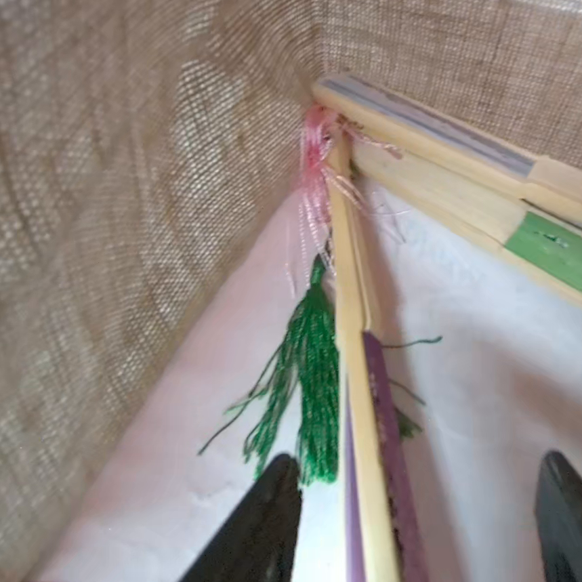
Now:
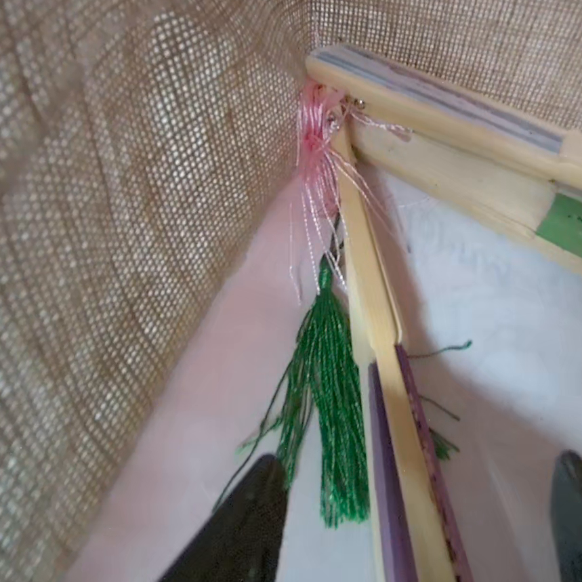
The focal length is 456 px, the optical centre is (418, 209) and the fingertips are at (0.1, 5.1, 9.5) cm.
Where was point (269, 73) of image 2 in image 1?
[277, 102]
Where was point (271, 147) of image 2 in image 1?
[277, 163]
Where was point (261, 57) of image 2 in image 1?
[270, 90]
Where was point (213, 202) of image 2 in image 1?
[223, 208]
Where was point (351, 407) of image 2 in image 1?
[329, 385]
